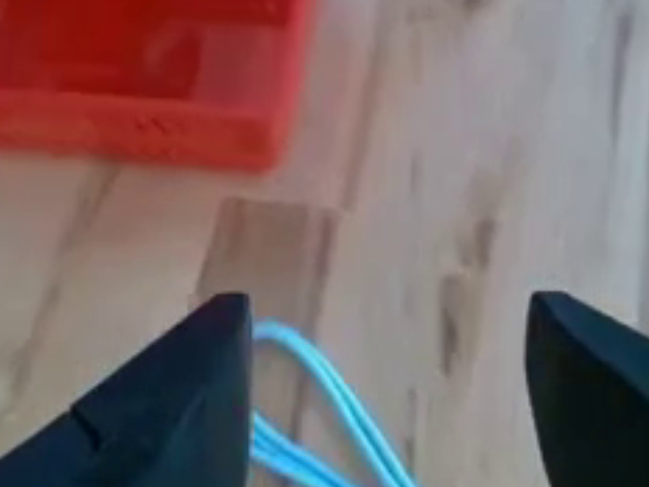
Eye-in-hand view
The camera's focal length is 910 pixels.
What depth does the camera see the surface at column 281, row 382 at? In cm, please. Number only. 27.2
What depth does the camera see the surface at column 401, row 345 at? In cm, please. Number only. 27.1
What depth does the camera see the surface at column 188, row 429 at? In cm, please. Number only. 7.5
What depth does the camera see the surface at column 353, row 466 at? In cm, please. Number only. 25.8
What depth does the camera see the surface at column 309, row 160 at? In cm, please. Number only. 30.0
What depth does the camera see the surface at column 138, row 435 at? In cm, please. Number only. 7.1
